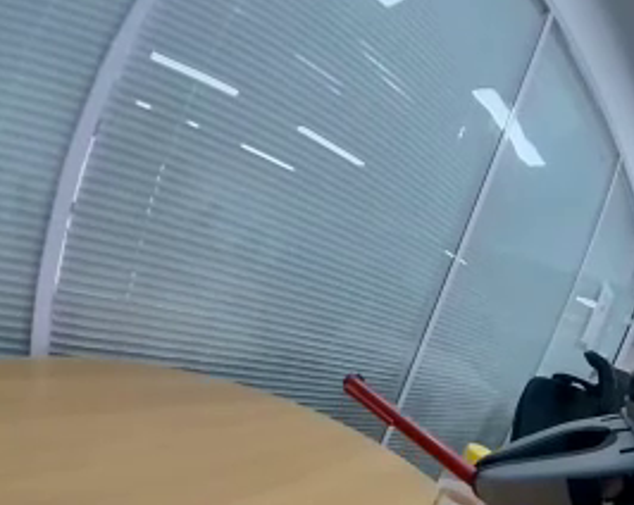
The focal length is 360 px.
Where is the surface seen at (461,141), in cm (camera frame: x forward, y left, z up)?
(116.0, -44.8, 38.2)

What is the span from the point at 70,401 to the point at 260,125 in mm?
672

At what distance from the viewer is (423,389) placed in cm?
126.0

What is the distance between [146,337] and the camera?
801mm

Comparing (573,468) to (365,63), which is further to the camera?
(365,63)

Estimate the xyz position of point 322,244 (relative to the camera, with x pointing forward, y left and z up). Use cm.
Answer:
(98.5, -1.5, 2.3)

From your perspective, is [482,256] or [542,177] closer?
[482,256]

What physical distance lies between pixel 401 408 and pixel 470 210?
2.522 ft

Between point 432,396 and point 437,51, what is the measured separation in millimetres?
1207

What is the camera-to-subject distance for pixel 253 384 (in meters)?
0.938

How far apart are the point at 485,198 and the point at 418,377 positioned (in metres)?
0.704

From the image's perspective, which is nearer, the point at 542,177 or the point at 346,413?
the point at 346,413

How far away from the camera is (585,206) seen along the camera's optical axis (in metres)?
1.635

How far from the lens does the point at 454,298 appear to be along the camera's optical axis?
1256 millimetres

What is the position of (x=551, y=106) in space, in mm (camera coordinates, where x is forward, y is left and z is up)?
(1359, -922, 679)

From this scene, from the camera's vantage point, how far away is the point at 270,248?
921mm

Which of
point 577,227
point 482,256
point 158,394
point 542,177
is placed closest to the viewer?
point 158,394

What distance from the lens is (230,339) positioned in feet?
2.941

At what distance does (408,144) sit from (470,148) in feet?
0.900

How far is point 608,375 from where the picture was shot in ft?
1.670

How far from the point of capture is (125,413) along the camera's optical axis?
543 millimetres

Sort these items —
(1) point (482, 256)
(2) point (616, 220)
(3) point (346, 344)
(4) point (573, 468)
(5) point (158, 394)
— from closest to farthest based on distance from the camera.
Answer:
(4) point (573, 468) < (5) point (158, 394) < (3) point (346, 344) < (1) point (482, 256) < (2) point (616, 220)

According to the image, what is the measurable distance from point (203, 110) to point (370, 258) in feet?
1.866
